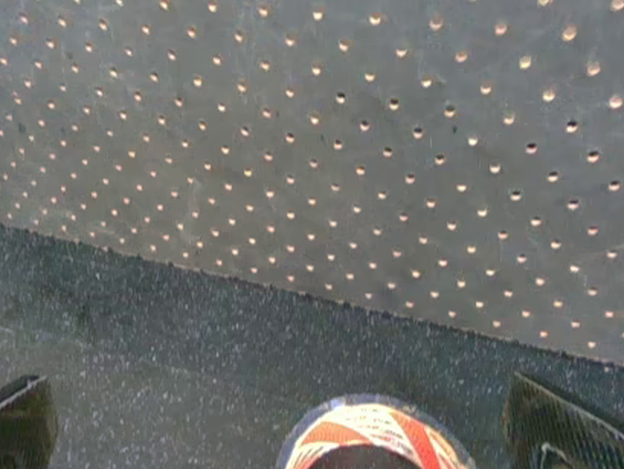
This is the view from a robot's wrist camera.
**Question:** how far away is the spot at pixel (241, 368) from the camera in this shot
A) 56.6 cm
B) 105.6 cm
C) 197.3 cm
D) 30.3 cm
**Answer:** D

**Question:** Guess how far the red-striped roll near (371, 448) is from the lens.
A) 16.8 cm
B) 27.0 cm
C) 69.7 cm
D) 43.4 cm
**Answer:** B

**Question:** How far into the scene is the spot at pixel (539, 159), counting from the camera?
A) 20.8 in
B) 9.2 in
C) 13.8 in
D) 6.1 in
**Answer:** B

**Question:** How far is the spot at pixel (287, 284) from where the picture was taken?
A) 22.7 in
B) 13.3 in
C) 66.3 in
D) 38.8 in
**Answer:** B

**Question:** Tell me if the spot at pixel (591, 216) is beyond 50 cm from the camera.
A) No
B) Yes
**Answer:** A

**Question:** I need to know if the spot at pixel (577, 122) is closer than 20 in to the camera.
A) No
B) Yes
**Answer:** B

